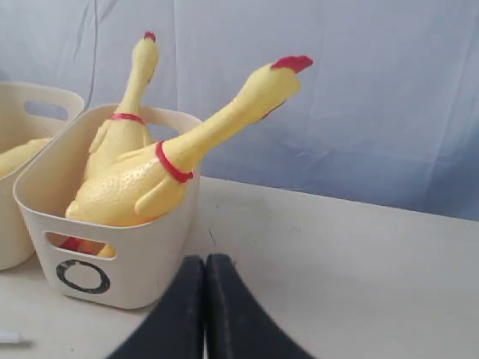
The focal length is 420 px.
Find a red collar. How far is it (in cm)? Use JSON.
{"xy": [177, 174], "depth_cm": 40.7}
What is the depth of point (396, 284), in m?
0.552
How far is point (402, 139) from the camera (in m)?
0.734
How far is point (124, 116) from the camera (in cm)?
55.6
